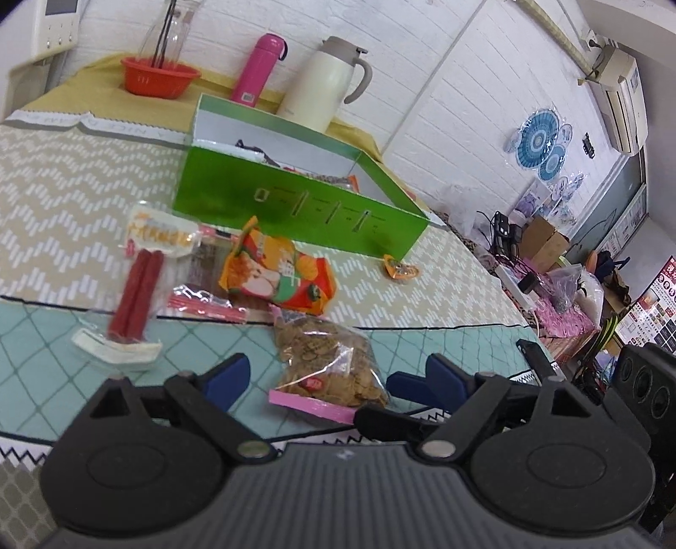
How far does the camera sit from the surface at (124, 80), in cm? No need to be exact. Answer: 42
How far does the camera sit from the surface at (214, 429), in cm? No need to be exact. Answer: 6
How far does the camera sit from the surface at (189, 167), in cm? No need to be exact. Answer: 21
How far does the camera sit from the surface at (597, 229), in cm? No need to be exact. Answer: 208
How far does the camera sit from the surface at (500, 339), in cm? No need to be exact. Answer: 39
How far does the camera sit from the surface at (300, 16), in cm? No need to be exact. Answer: 55
